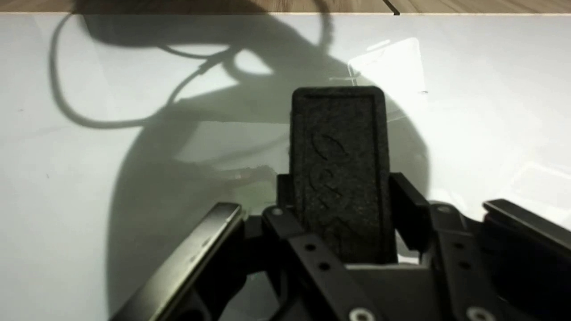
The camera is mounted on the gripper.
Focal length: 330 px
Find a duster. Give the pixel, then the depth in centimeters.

column 341, row 146, 16.6cm

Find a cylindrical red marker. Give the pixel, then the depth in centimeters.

no cylindrical red marker visible

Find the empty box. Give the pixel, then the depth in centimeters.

empty box not visible

